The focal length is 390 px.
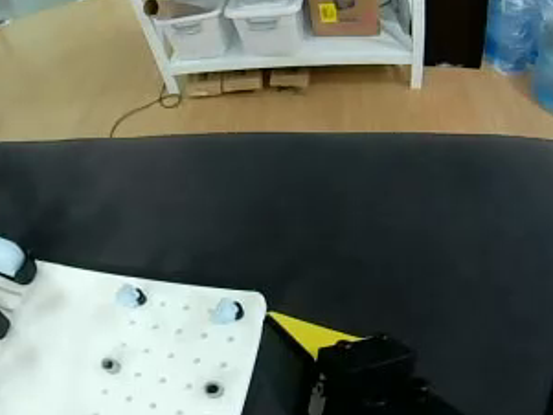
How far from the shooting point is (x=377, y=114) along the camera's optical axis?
1528 mm

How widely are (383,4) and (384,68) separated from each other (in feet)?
1.260

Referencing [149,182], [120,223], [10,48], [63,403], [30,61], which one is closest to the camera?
[63,403]

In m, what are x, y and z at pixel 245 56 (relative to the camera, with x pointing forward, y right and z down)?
(1.592, -0.106, -0.646)

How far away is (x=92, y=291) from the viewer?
29.8 centimetres

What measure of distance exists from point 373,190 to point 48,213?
13.16 inches

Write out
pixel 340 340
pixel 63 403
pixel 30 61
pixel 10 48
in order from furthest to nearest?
pixel 10 48
pixel 30 61
pixel 63 403
pixel 340 340

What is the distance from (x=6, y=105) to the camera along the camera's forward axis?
2.031m

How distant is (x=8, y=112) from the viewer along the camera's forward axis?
1.971 metres

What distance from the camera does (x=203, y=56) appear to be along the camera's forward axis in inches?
64.31

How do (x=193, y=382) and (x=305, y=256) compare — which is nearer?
(x=193, y=382)

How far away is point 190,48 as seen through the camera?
62.88 inches

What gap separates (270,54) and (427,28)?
2.461 ft

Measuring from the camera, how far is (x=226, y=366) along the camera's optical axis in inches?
10.09

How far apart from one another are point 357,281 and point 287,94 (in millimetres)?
1479

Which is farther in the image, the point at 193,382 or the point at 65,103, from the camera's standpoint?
the point at 65,103

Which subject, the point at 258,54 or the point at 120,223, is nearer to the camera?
the point at 120,223

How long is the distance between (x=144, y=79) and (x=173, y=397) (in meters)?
1.966

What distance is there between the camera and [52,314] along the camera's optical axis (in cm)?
28.3

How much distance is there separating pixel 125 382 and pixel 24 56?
317.8cm

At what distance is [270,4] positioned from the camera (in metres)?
1.391

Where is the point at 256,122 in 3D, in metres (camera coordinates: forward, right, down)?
(1.590, -0.076, -0.349)

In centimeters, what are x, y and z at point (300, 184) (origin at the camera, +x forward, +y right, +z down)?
(36.0, 2.2, -2.1)
